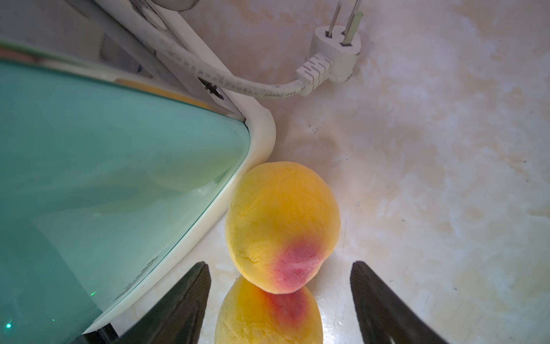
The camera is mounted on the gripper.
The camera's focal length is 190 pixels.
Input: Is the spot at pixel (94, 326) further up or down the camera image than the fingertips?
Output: down
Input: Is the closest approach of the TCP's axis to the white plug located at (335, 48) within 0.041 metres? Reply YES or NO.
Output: NO
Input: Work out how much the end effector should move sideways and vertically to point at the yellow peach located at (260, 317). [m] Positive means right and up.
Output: (-0.010, -0.045)
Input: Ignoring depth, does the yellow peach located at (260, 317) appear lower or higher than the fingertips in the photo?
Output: lower
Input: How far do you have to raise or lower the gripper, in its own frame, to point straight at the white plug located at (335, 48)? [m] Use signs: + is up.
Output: 0.095
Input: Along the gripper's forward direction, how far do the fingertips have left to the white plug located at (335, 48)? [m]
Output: 0.078
